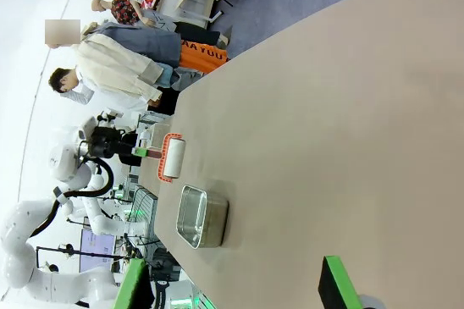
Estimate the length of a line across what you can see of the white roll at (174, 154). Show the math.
Physical size ≈ 10.4 cm
Edges: (170, 177), (178, 138)
Apparent size = sqrt((178 - 170)^2 + (177 - 138)^2) = 40 px
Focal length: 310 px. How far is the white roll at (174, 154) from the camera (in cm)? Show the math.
Distance = focal length * physical size / apparent size = 310 * 10.4 / 40 = 80.6 cm
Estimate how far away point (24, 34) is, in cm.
389.1
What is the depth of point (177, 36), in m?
1.86
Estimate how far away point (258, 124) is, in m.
0.60
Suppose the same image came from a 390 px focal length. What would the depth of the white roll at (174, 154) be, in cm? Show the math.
Distance = focal length * physical size / apparent size = 390 * 10.4 / 40 = 101.4 cm
